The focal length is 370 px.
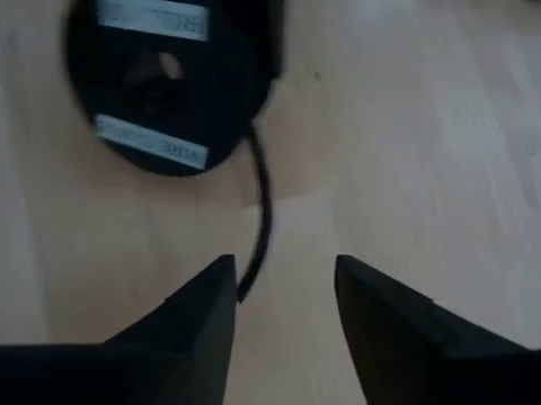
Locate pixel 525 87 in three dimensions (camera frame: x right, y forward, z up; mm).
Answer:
(172, 254, 78)

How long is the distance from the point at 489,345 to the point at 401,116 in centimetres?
17.6

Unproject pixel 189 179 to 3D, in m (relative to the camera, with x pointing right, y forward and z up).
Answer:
(-0.037, 0.164, 0.010)

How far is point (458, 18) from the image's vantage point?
24.6 cm

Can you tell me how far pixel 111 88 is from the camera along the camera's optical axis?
0.422 feet

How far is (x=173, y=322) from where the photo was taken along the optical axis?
0.063 meters

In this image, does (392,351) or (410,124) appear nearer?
(392,351)

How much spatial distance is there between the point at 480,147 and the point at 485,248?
0.202 feet

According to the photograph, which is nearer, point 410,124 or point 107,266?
point 107,266

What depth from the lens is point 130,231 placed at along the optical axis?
15.1cm

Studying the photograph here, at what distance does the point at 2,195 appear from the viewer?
0.452ft

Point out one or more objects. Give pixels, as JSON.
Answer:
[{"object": "coiled cord", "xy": [165, 95]}]

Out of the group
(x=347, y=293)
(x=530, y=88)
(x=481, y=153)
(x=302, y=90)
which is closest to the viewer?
(x=347, y=293)

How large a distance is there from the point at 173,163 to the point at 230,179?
36 mm

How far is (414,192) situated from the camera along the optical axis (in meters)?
0.205

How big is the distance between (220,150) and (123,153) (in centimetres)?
3.9

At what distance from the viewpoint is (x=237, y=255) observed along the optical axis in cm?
16.5

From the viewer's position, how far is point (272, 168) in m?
0.179
